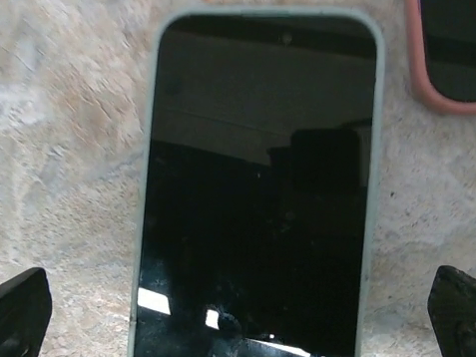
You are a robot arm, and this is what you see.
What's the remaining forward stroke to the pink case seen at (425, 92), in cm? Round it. 4
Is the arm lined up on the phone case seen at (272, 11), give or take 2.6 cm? No
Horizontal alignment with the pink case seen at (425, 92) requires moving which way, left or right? right
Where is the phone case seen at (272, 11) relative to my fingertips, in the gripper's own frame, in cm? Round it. 1 to the right, 6 up, 6 forward
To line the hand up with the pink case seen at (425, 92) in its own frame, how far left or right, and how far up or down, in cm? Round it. 5 to the right, 4 up
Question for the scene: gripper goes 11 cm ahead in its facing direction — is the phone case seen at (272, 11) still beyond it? No
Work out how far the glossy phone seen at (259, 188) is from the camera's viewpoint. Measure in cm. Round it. 12
